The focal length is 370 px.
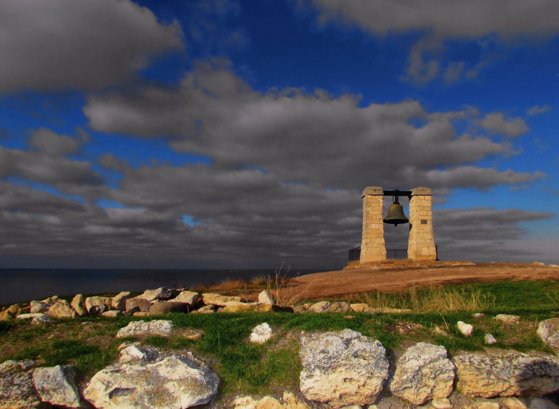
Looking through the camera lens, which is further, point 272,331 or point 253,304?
point 253,304

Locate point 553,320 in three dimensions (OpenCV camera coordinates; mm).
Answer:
(5380, 2274, 7301)

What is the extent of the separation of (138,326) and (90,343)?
32.9 inches

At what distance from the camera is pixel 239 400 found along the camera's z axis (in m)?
5.75

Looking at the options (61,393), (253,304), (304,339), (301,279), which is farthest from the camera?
(301,279)

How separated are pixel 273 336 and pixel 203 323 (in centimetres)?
150

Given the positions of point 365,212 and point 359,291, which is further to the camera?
point 365,212

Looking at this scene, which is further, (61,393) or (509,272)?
(509,272)

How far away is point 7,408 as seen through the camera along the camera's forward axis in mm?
5363

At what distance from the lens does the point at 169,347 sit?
662 cm

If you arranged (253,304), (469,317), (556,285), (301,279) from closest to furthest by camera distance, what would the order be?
(469,317)
(253,304)
(556,285)
(301,279)

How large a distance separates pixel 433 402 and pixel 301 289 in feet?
33.1

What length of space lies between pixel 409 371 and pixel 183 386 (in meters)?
3.70

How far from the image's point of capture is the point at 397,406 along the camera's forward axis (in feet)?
19.9

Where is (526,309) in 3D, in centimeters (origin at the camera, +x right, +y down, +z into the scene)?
(584, 247, 880)

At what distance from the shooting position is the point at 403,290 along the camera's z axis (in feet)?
47.4

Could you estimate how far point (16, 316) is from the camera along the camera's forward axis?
9.38 meters

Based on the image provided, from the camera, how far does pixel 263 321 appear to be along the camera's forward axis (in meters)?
7.60

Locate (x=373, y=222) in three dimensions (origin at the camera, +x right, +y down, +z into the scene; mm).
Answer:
(5977, 1137, 23672)

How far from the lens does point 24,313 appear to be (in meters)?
9.71

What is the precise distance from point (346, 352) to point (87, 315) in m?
7.43

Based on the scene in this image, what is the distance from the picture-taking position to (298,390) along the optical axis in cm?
603

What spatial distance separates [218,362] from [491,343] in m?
5.01
